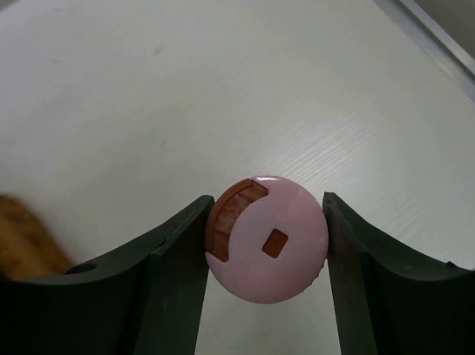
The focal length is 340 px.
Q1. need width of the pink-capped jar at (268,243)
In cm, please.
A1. Maybe 4.2 cm.

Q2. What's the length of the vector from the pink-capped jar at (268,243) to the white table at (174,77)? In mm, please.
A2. About 236 mm.

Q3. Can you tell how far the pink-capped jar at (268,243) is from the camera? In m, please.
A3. It's about 0.116 m away.

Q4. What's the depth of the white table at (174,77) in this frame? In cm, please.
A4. The camera is 30.9 cm from the white table at (174,77).

